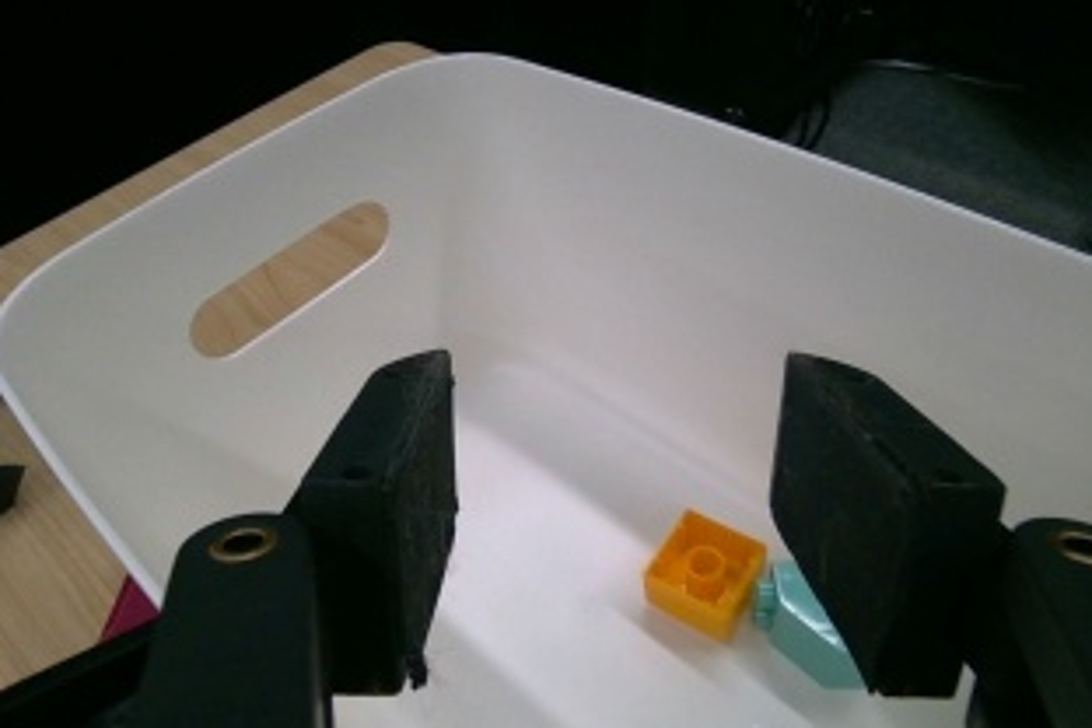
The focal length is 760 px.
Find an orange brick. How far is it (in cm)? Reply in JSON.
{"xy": [705, 575], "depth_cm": 26.8}
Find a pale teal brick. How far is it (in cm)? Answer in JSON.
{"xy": [803, 631], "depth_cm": 23.5}
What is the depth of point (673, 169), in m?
0.237
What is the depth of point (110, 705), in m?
0.065
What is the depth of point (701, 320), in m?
0.266
